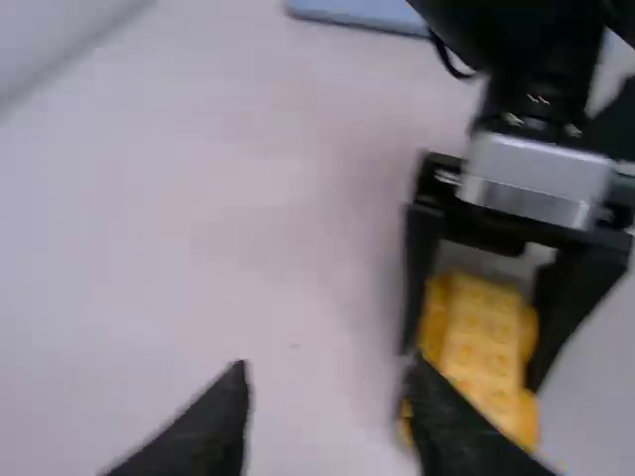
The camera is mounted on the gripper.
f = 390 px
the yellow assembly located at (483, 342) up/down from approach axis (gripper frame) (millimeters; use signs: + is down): 56
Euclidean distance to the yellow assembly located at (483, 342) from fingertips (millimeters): 123
